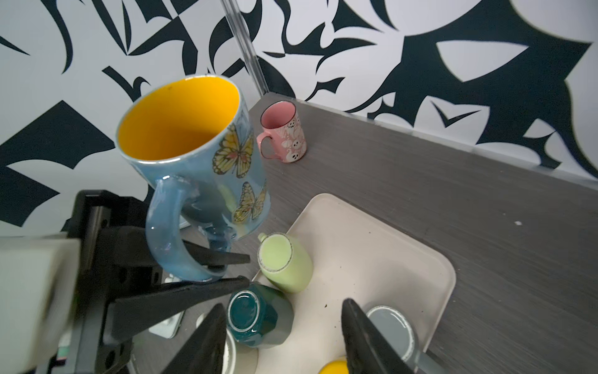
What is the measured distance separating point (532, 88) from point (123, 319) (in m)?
0.57

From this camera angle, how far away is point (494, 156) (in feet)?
1.37

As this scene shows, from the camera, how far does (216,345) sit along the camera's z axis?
81 millimetres

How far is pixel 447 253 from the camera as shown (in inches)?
13.57

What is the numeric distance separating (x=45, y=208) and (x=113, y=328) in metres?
0.62

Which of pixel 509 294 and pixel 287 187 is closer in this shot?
pixel 509 294

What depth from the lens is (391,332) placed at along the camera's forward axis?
0.769ft

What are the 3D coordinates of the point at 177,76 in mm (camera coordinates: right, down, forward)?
(-307, -300, 595)

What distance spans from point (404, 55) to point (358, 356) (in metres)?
0.51

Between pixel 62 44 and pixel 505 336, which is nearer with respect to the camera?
pixel 505 336

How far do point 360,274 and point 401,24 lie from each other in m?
0.43

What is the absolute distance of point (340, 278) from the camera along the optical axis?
371 millimetres

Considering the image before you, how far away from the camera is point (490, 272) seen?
31.6 cm

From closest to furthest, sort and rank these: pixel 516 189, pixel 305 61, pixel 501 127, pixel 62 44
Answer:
pixel 516 189, pixel 501 127, pixel 62 44, pixel 305 61

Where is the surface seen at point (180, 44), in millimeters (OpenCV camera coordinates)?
(-286, -368, 572)

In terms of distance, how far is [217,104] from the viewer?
0.544 feet

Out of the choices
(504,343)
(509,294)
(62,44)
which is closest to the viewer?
(504,343)

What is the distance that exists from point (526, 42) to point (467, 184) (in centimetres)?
20.9

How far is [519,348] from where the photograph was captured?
26.9 centimetres

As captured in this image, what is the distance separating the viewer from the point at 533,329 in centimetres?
27.4

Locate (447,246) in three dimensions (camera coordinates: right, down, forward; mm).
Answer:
(271, 91, 350)

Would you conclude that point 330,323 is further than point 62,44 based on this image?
No

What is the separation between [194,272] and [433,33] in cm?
49.4
